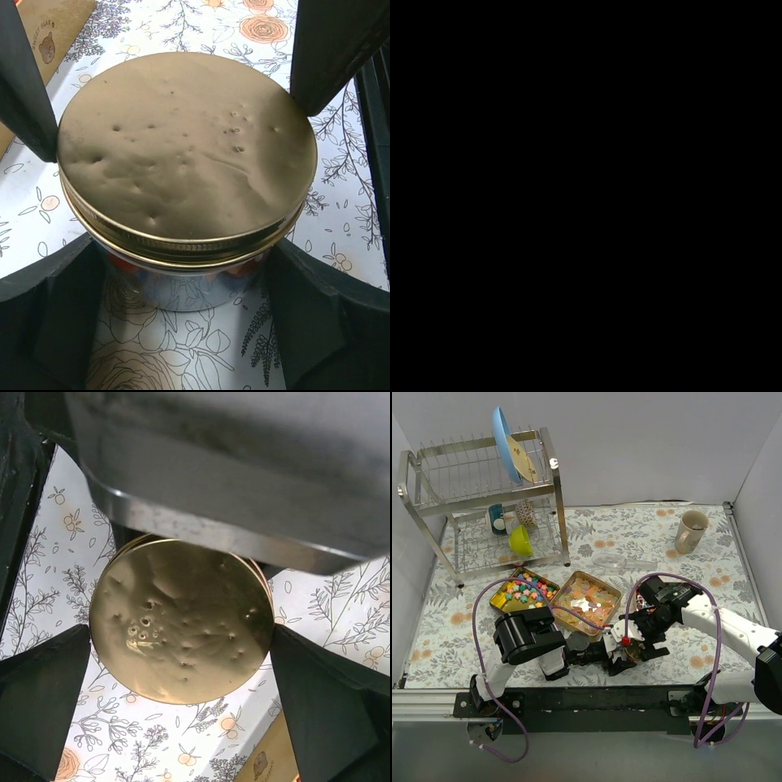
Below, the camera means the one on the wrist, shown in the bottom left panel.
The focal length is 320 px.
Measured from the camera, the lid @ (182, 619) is fourteen centimetres away.
